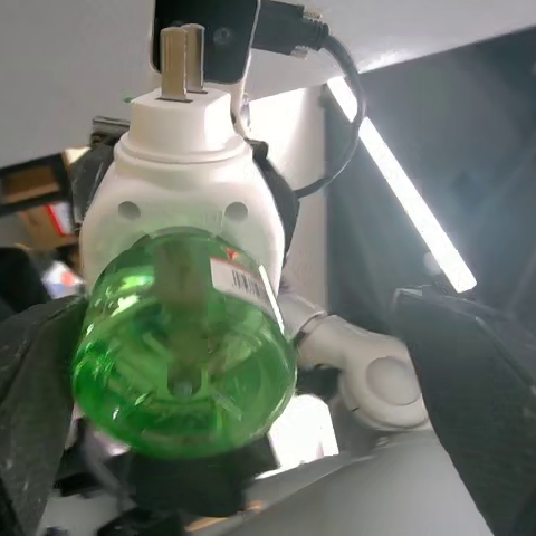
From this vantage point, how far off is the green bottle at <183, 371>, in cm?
8.8
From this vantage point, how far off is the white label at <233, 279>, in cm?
9.1
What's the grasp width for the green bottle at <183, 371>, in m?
0.041
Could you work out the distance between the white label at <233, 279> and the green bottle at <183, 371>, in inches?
0.8
